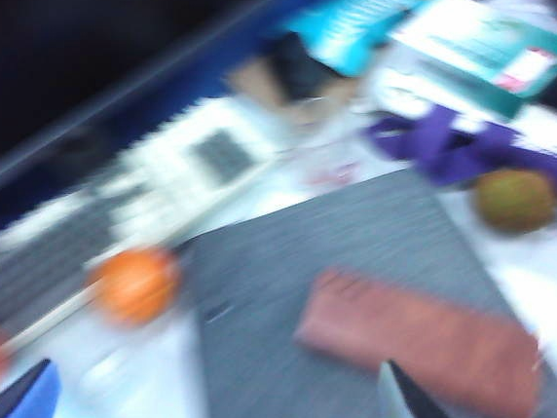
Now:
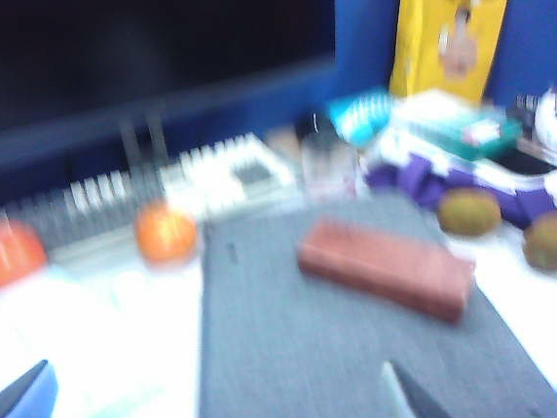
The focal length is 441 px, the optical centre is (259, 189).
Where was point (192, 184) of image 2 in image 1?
[153, 194]
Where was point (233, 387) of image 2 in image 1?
out of view
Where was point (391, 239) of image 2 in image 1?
[424, 301]
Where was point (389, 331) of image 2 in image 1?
out of view
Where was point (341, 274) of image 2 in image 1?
[363, 359]
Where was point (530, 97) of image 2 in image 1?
out of view
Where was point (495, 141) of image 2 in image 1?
[544, 76]
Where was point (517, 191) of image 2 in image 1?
out of view
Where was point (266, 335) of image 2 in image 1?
out of view
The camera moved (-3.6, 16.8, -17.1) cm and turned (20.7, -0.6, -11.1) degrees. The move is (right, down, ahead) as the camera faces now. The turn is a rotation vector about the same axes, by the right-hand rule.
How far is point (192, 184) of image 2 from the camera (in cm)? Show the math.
Same point in image 1: (153, 194)
Lens distortion: small
Without the rotation = (153, 194) rotated by (-20.7, 0.6, 11.1) degrees = (136, 338)
Shift in y = 338 − 184 = 154 px
Pixels from centre = 338 − 189 = 149 px
Depth = (focal length × move down − pixels from centre × move ahead) / shift = (441 × 16.8 − 149 × (-17.1)) / 154 = (7408.8 − (-2547.9)) / 154 = 9956.7 / 154 = 64.7 cm
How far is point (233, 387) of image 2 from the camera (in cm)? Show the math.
Same point in image 1: out of view, so can't triangulate
Depth by eye ≈ 36.1 cm
